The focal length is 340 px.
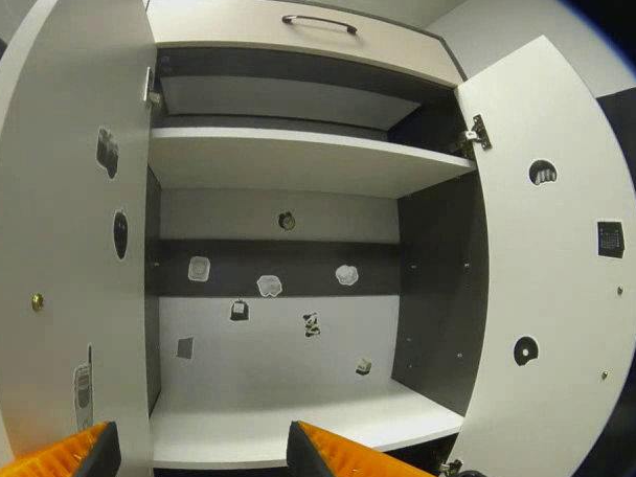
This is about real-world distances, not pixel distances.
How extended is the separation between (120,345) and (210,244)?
0.322m

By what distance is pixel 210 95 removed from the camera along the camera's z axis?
0.488m

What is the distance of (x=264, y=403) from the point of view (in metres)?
0.470

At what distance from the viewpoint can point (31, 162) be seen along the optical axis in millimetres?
85

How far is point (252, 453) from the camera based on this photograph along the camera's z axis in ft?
1.076

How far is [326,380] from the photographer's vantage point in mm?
549

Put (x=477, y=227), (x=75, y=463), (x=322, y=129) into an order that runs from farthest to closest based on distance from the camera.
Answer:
(x=322, y=129) → (x=477, y=227) → (x=75, y=463)

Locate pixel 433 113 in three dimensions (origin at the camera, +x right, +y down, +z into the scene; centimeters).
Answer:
(21.7, -24.3, 52.3)

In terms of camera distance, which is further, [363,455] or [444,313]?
[444,313]

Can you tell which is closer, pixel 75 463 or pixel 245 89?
pixel 75 463

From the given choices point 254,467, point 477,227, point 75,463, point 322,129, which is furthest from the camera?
point 322,129

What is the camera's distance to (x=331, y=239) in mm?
570

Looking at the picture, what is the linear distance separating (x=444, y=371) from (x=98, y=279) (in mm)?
512

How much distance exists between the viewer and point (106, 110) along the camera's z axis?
0.547 feet

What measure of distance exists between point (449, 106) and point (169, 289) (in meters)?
0.568

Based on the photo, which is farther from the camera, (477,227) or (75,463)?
(477,227)

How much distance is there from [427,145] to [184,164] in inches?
15.91

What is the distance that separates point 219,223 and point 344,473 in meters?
0.468

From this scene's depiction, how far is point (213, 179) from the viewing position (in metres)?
0.475

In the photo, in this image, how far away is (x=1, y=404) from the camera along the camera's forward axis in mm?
53

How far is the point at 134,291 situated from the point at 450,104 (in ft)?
1.773

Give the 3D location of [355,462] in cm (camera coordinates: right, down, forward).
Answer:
(2.2, 9.0, 9.8)

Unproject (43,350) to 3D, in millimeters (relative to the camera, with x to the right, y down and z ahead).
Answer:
(-99, 47, 86)
